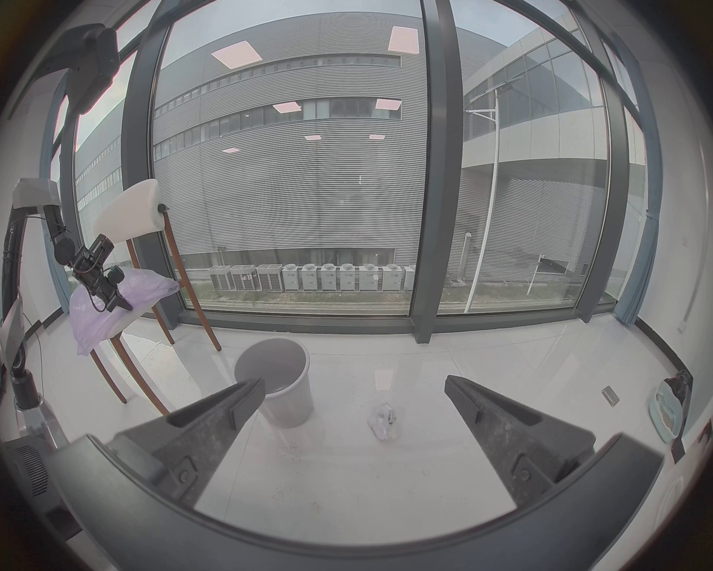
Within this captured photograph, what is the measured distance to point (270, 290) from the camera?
0.924 m

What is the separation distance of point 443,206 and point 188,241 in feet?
3.967

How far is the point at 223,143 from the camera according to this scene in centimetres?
61.5

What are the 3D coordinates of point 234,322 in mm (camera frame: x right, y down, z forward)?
(-645, 195, 912)

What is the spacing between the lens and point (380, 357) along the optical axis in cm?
79.5

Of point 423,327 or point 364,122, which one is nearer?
point 364,122

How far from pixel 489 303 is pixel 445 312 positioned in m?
0.288

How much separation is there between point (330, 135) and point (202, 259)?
871mm

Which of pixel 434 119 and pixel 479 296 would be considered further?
pixel 479 296

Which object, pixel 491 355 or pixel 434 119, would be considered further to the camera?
pixel 491 355

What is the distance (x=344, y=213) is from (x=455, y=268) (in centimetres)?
56.5

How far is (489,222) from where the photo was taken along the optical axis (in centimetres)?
75.4

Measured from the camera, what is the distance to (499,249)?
0.814m

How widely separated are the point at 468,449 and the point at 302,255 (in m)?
0.961

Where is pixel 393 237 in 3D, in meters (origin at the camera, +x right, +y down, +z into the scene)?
(0.163, -0.208, 0.810)

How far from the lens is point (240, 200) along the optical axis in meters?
0.737

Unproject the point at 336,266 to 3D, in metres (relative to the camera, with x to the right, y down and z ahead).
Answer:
(-0.088, -0.087, 0.868)

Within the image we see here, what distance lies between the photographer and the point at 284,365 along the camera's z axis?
0.607 meters

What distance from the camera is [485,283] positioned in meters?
0.891

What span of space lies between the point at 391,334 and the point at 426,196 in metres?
0.643

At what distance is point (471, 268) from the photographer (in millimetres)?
851
